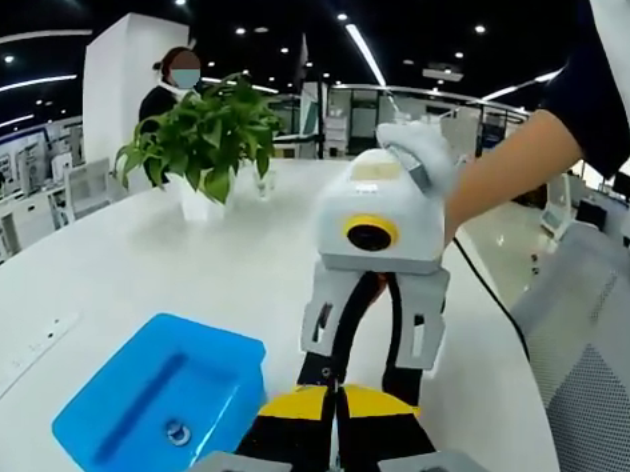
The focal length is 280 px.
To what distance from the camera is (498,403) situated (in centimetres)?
18.5

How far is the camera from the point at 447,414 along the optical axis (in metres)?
0.187

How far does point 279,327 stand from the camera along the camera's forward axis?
1.004 ft

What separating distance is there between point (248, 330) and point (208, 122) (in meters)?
0.405

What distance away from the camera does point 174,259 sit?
1.518ft

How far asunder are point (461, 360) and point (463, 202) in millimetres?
166

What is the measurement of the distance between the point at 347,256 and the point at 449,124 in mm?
6106

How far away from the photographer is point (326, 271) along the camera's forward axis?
7.40 inches

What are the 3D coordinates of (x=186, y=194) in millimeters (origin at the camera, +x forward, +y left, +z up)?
(618, 306, 104)

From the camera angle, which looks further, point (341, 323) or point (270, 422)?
point (341, 323)

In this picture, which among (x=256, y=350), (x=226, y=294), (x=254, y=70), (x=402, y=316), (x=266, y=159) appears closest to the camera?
(x=402, y=316)

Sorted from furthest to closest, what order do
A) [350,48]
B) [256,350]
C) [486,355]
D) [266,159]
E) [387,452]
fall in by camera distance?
[350,48] → [266,159] → [486,355] → [256,350] → [387,452]

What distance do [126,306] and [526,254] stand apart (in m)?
3.282

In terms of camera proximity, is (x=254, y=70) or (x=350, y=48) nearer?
(x=350, y=48)

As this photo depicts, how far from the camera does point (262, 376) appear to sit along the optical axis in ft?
0.701

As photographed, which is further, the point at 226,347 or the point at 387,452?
the point at 226,347

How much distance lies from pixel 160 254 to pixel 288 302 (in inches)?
11.69

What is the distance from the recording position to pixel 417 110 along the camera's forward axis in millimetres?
5092

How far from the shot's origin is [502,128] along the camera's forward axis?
15.480 feet

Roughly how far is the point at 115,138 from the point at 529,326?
3.455 m

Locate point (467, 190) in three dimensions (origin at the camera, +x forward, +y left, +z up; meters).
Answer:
(0.206, -0.125, 0.040)

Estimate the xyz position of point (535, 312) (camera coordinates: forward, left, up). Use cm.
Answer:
(27.4, -28.7, -9.4)

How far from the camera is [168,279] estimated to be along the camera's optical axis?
0.399 meters
